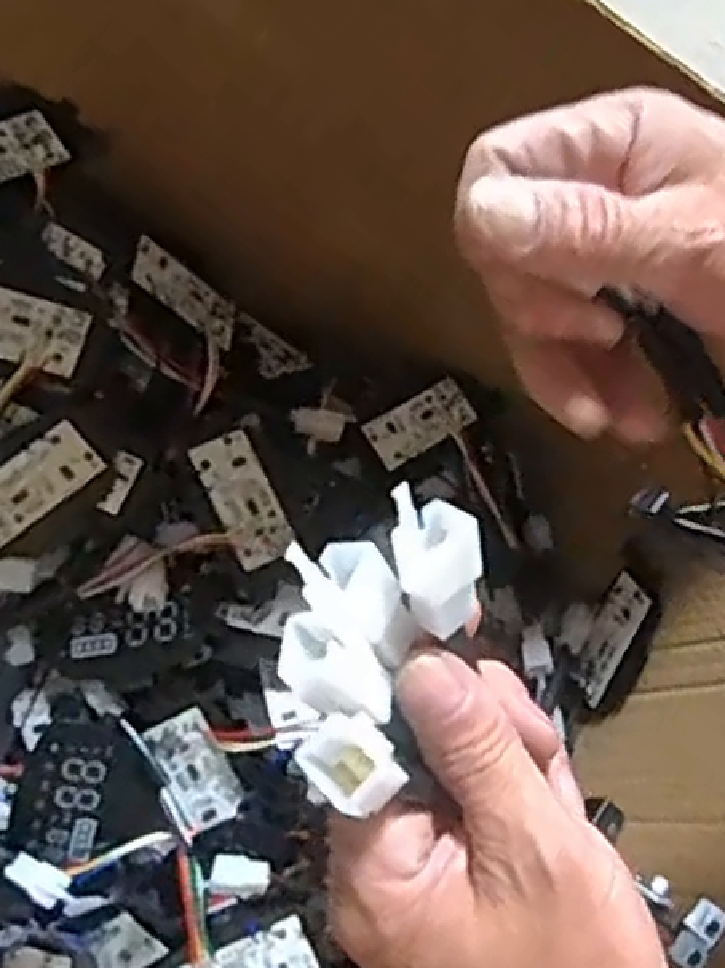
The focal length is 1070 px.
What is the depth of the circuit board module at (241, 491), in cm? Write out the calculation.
Edges: (215, 437), (276, 561)
Real size ≈ 8.4 cm
Size in pixels = √((276 - 215)² + (561 - 437)²) = 138 px
Depth = focal length · real size / size in pixels = 1070 · 8.4 / 138 = 65.1 cm
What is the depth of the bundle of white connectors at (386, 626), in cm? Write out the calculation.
Edges: (397, 487), (371, 817)
Real size ≈ 8.0 cm
Size in pixels = √((397 - 371)² + (817 - 487)²) = 331 px
Depth = focal length · real size / size in pixels = 1070 · 8.0 / 331 = 25.9 cm
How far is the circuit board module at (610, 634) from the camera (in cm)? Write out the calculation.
Edges: (642, 578), (585, 712)
Real size ≈ 9.4 cm
Size in pixels = √((642 - 585)² + (712 - 578)²) = 146 px
Depth = focal length · real size / size in pixels = 1070 · 9.4 / 146 = 68.9 cm
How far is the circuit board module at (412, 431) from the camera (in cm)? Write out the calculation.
Edges: (373, 451), (467, 397)
Real size ≈ 7.4 cm
Size in pixels = √((467 - 373)² + (451 - 397)²) = 108 px
Depth = focal length · real size / size in pixels = 1070 · 7.4 / 108 = 73.3 cm
